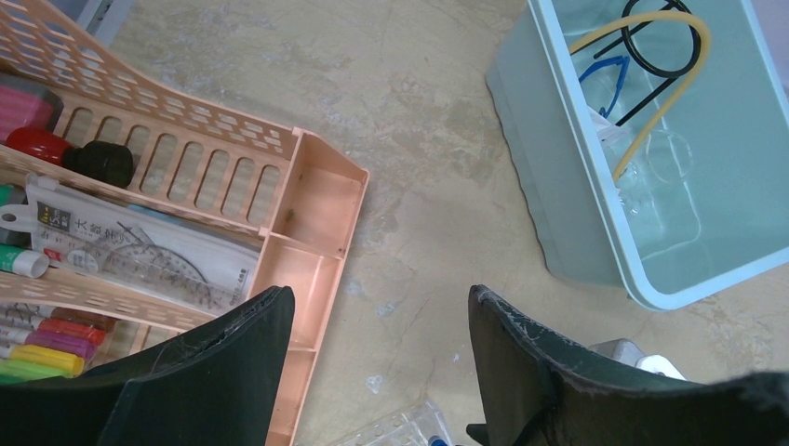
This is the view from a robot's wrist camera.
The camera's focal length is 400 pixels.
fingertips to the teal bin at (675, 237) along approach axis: 21.3cm
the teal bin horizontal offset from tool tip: 32.0cm right
